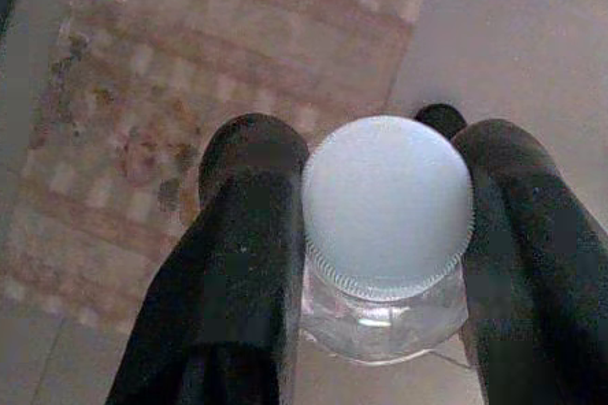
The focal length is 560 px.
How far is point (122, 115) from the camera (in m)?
0.669
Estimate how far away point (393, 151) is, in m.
0.086
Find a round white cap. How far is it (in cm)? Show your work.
Position in the image: (385, 205)
Endpoints: (388, 116), (388, 300)
Span in the image = 300 - 116 = 184 px
True span ~ 2.8 cm
Depth = focal length * true span / span in the image = 560 * 2.8 / 184 = 8.5 cm
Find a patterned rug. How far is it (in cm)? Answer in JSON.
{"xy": [212, 26], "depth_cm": 65.3}
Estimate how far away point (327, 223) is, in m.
0.084
